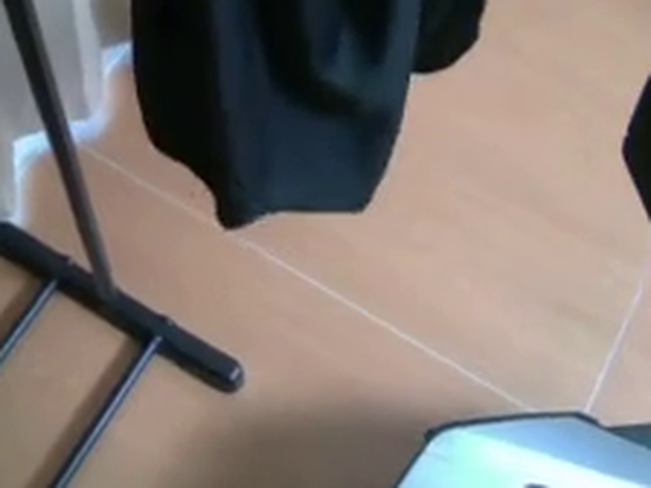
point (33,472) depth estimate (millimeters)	1196
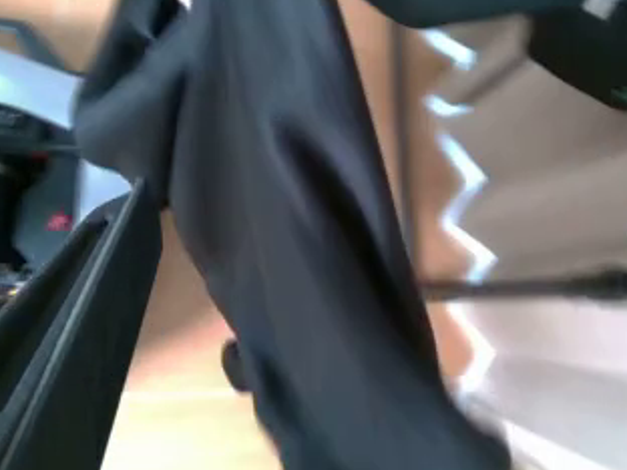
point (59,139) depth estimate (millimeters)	1004
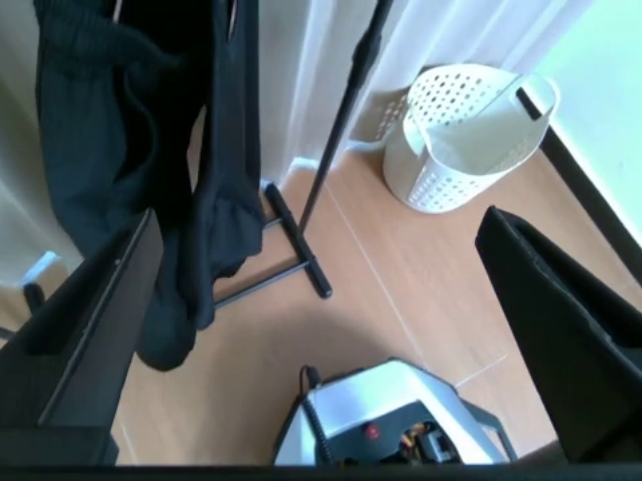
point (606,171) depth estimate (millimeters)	1500
